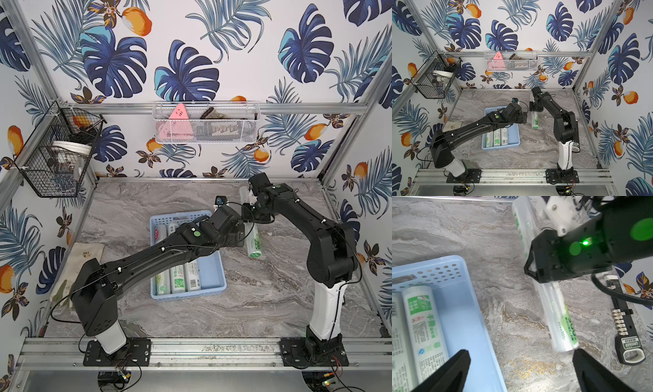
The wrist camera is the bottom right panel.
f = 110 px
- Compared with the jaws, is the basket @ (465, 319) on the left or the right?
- left
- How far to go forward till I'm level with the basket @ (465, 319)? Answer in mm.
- about 151 millimetres
